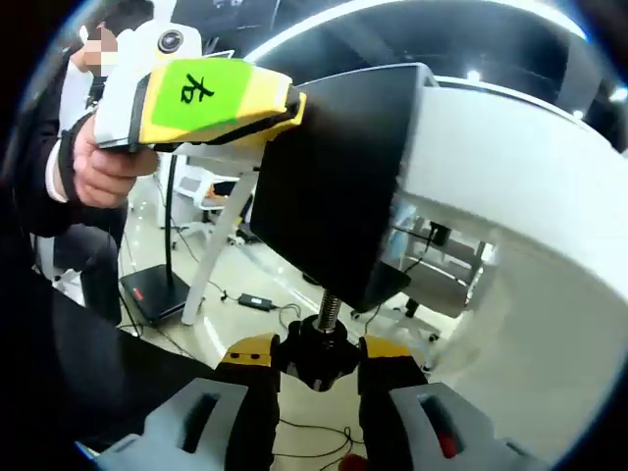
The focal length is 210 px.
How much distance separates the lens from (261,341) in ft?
0.30

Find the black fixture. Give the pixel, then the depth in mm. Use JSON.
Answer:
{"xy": [334, 196], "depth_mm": 48}

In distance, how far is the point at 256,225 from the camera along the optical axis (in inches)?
2.77

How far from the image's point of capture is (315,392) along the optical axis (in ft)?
2.06

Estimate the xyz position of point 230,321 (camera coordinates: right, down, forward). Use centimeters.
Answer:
(-45.2, 41.6, 88.1)

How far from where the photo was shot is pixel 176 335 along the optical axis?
2.140 ft

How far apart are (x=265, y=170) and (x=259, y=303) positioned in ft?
3.65

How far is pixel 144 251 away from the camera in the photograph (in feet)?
3.69

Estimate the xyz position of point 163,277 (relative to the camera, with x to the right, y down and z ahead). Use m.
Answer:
(-0.863, 0.222, 0.865)

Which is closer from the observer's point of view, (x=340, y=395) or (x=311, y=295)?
(x=340, y=395)

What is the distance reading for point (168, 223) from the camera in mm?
759

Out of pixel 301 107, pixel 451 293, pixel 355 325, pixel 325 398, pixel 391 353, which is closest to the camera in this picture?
pixel 301 107

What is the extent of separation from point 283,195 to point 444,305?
958 mm

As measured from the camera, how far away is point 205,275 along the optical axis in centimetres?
68.9

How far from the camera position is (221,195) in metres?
1.40

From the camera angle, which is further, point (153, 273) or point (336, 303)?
point (153, 273)

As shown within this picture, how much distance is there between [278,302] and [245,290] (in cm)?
21.4

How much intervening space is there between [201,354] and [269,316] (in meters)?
0.44
